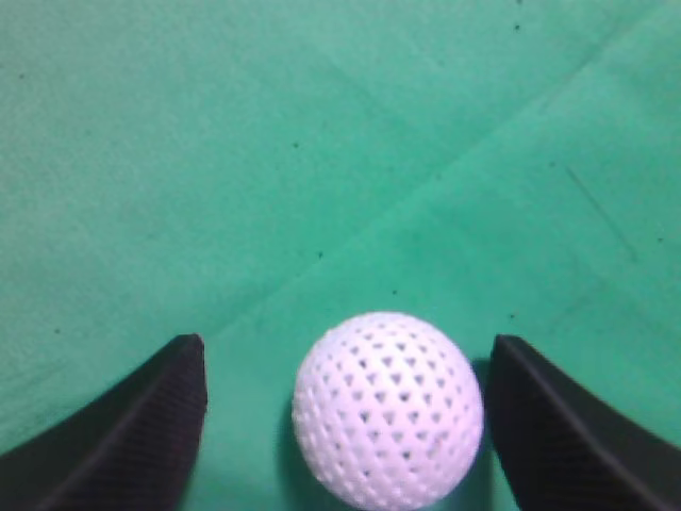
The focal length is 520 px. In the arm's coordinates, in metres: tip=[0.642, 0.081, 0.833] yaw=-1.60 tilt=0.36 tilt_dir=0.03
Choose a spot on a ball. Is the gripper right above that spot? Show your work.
Ball: at (387, 407)
Where the gripper would land: (350, 375)
Error right in the image ~ 0.007 m
Error up in the image ~ 0.001 m
Image right, in the arm's axes = (cos(yaw), sin(yaw)) = (cos(-1.60), sin(-1.60)) = (-0.029, -1.000)
Image up, in the arm's axes = (-sin(yaw), cos(yaw)) = (1.000, -0.029)
Move = error right * image right + error up * image up = 0.007 * (-0.029, -1.000) + 0.001 * (1.000, -0.029) = (0.001, -0.007) m
Goal = tip + move = (0.642, 0.081) + (0.001, -0.007) = (0.643, 0.074) m
Distance to move = sqrt(0.001**2 + (-0.007)**2) = 0.007 m
Lined up (within 0.02 m)? 0.007 < 0.02, so yes
